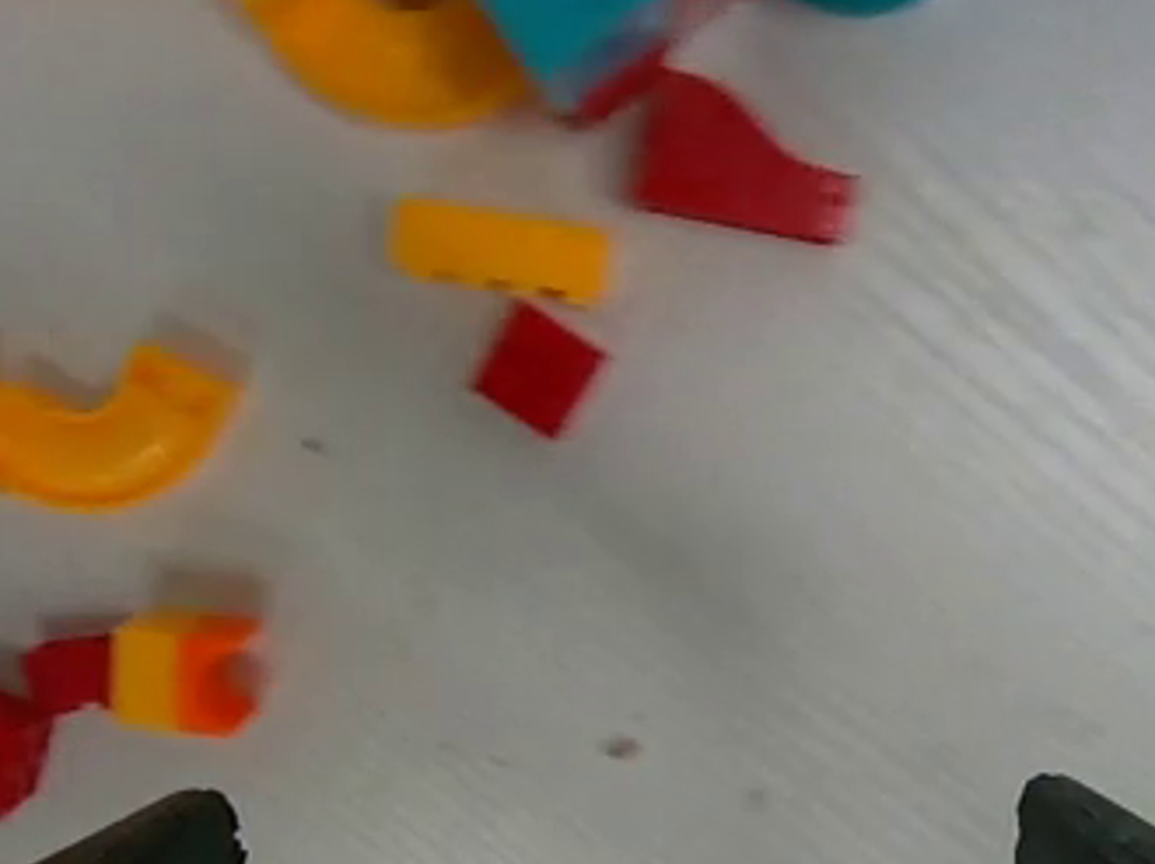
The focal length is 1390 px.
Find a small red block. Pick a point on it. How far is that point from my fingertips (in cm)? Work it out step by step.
Where the fingertips would meet: pixel (623, 815), depth ≈ 14.9 cm
Small red block: pixel (537, 372), depth ≈ 21.3 cm
Forward = object depth − fingertip depth = 21.3 − 14.9 = 6.4 cm
Right of the fingertips ≈ -1.5 cm
Down from the fingertips ≈ -6.0 cm
Straight-line distance = √(forward² + right² + down²) = √(6.4² + (-1.5)² + (-6.0)²) = 8.9 cm
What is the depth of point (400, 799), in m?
0.236
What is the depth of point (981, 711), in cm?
23.4
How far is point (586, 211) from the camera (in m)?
0.215
